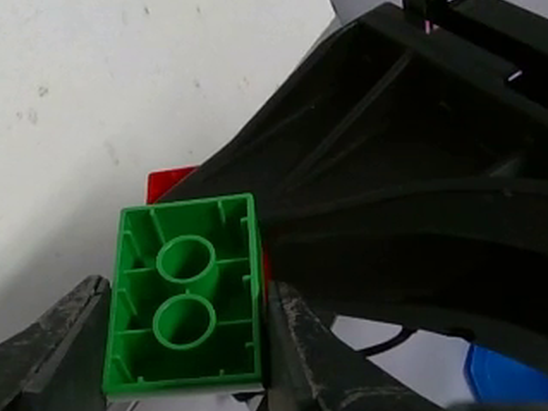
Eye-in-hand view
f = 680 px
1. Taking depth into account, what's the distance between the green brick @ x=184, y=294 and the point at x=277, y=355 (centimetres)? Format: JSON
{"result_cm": 3.2}
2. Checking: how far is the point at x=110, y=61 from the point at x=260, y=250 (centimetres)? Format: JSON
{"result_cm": 24.8}
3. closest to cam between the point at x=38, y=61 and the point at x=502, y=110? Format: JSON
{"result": "point at x=502, y=110"}
